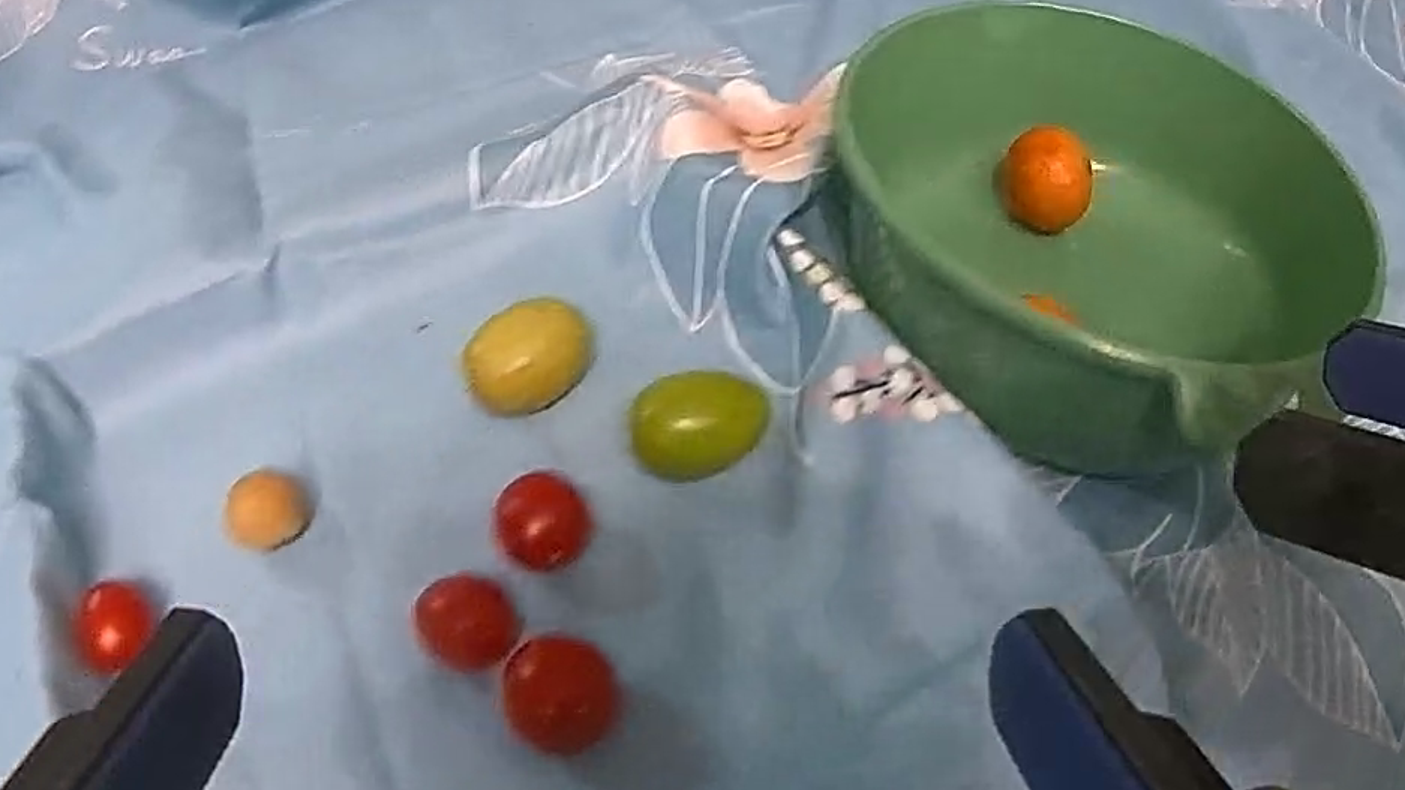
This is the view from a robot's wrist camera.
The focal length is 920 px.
Which of the yellow-green fruit @ <528, 357> or the small orange fruit @ <1044, 174> does not have the other one to its left, from the camera's view?
A) the yellow-green fruit
B) the small orange fruit
A) the yellow-green fruit
In the camera image, which way does the gripper travel when it goes straight from the red fruit @ <536, 519> over to the small orange fruit @ <1044, 174>: right or left?
A) left
B) right
B) right
